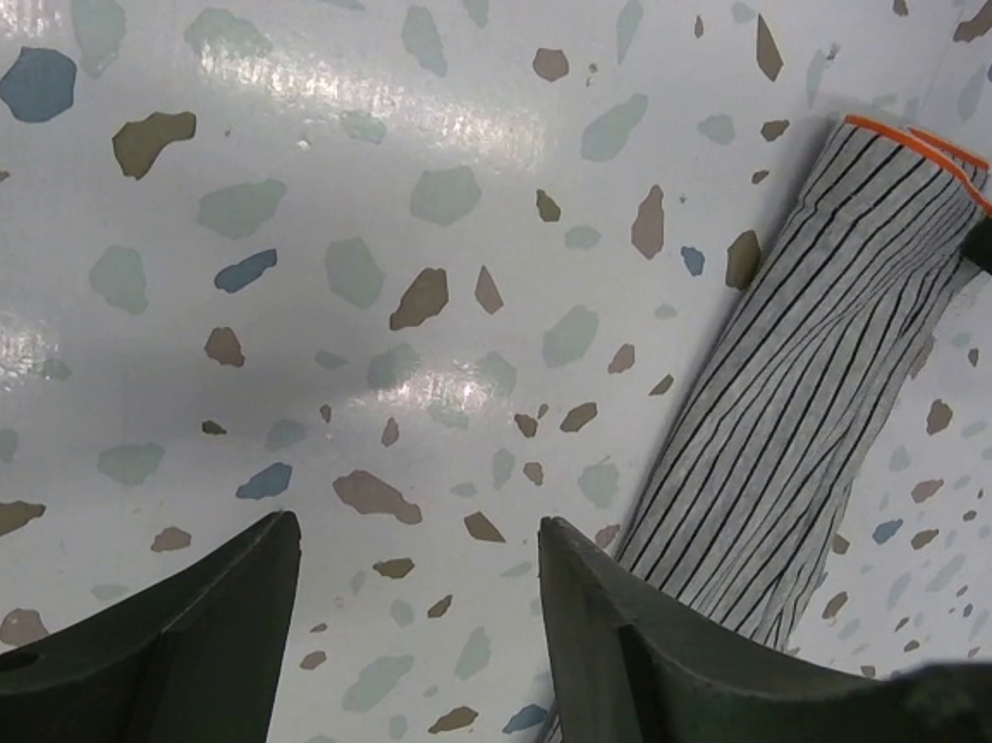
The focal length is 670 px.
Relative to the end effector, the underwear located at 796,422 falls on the right.
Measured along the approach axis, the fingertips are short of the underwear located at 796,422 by 8.2 cm.
